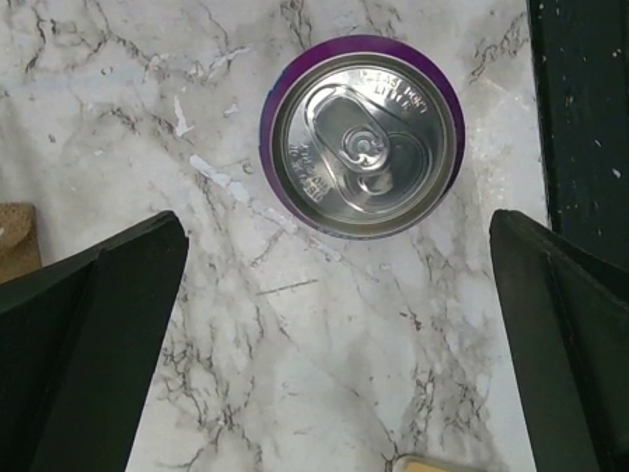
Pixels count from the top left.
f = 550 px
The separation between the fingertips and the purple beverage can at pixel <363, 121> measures 30 millimetres.
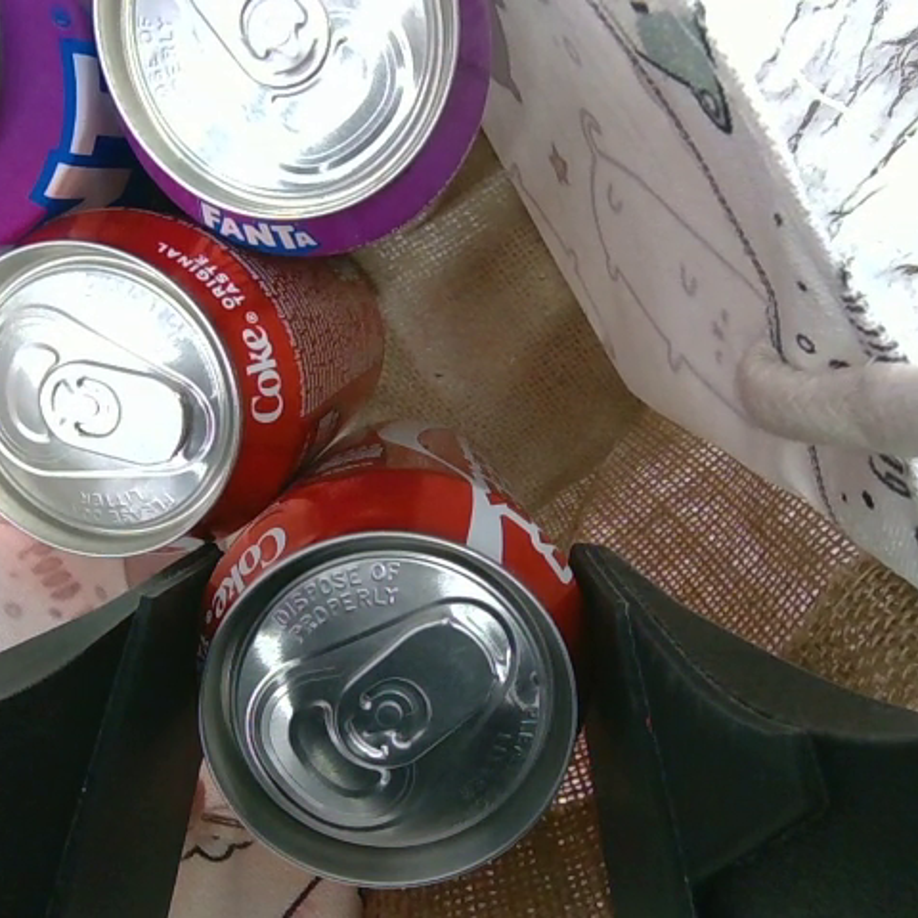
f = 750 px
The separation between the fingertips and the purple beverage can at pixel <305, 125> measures 80 millimetres.
